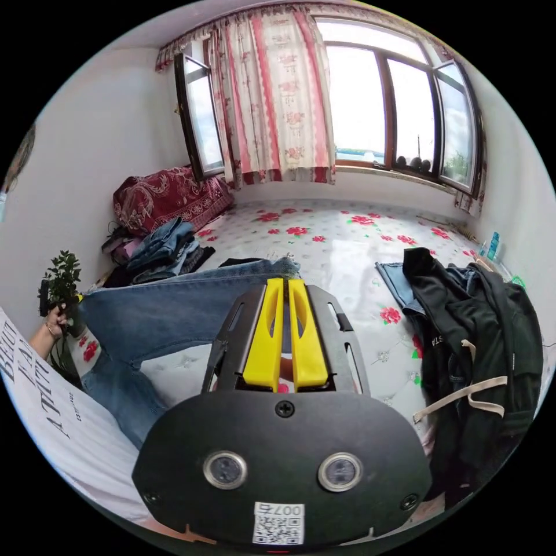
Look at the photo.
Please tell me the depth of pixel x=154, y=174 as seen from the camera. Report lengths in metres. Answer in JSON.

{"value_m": 0.896}

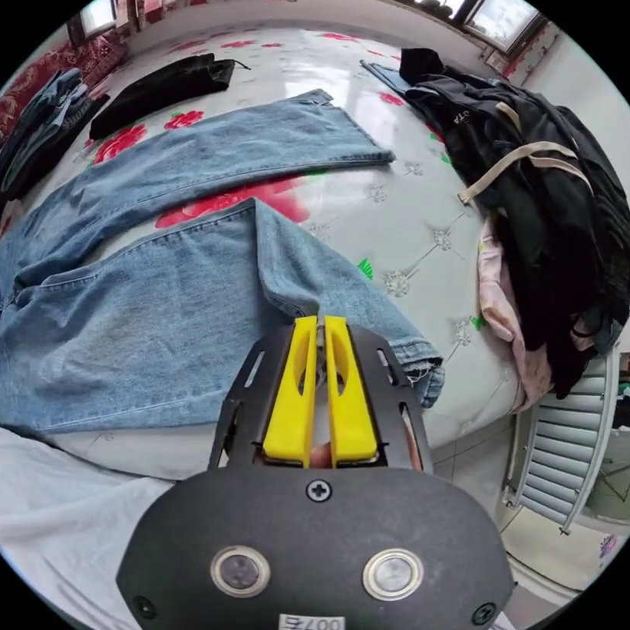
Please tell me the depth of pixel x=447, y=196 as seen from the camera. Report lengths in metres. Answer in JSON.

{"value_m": 0.301}

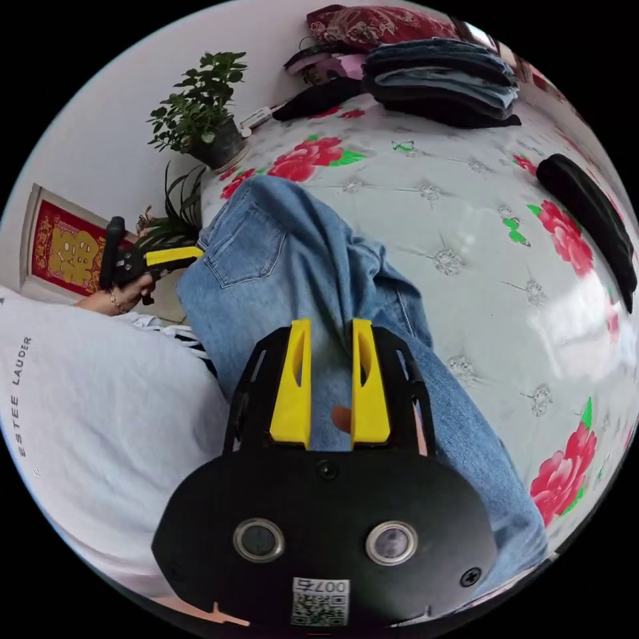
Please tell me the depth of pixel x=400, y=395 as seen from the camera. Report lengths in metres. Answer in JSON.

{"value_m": 0.071}

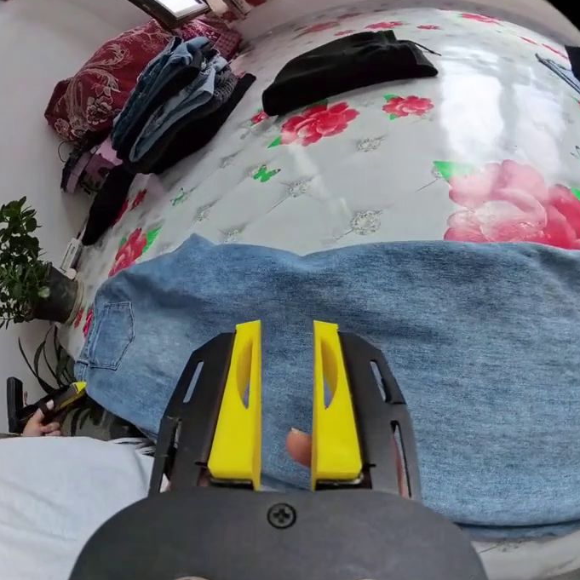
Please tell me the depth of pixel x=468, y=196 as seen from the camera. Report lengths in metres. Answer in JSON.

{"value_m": 0.210}

